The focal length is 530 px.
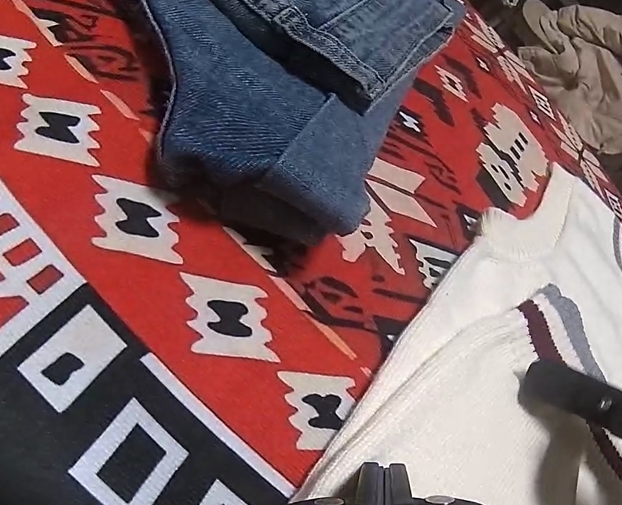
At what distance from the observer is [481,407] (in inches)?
7.83

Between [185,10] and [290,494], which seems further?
[185,10]

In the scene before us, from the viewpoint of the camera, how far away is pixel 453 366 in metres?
0.201

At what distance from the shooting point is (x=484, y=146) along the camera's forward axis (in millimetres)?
338

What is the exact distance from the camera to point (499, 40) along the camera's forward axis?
1.609ft

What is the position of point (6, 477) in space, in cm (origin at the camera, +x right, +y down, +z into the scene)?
(-7.7, 5.0, 10.5)

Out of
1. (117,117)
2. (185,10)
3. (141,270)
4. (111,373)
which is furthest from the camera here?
(185,10)

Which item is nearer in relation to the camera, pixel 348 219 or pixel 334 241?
pixel 348 219

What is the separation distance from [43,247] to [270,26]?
0.453 ft

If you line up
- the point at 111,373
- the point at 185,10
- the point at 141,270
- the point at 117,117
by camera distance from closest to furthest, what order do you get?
the point at 111,373
the point at 141,270
the point at 117,117
the point at 185,10

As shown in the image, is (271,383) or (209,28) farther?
(209,28)

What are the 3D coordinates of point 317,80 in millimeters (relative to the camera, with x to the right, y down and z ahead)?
(1, -76, 225)

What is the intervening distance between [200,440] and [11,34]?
0.166 metres

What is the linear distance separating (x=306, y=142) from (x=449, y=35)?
0.668 feet

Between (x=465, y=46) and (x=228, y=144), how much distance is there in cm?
32.8

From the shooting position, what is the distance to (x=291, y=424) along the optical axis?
16.1 cm

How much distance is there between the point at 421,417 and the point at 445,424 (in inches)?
0.48

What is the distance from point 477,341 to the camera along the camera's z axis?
0.217 metres

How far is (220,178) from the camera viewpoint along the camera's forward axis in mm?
162

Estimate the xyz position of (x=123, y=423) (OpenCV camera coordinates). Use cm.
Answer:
(-5.1, 4.3, 13.0)

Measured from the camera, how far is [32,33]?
0.174 metres

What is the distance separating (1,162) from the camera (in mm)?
144

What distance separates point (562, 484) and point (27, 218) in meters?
0.236
